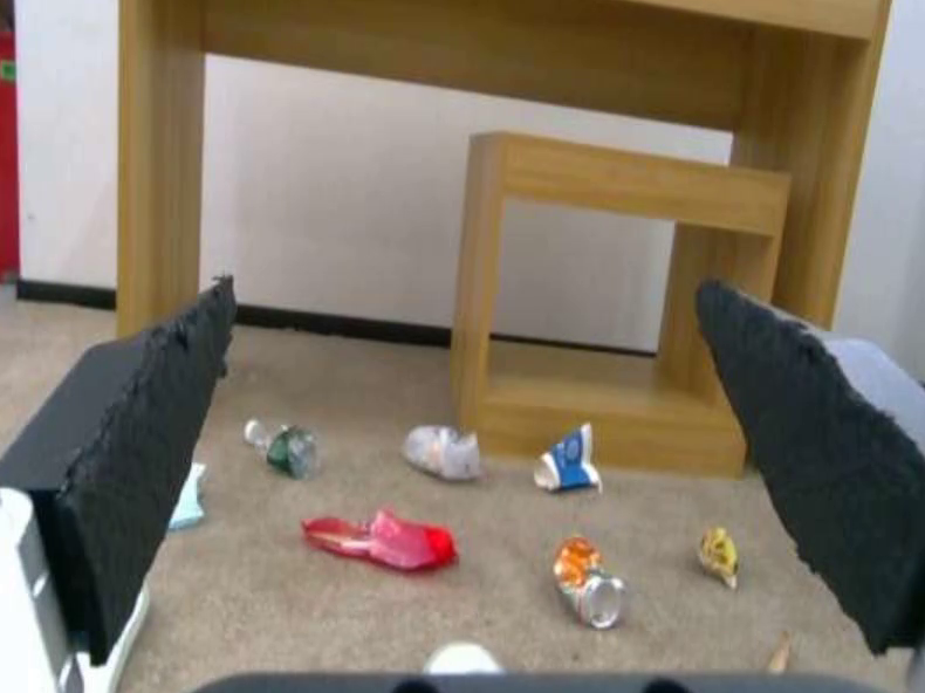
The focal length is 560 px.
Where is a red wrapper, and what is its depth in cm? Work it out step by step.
Position in the image: (399, 544)
Edge pixels: (313, 519), (455, 555)
Size in pixels = √((455 − 313)² + (555 − 519)²) = 146 px
Real size ≈ 20.7 cm
Distance from the camera = focal length × real size ÷ size in pixels = 560 × 20.7 ÷ 146 = 79.4 cm
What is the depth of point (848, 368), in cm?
8.9
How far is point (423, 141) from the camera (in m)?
1.63
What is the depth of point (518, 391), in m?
1.16
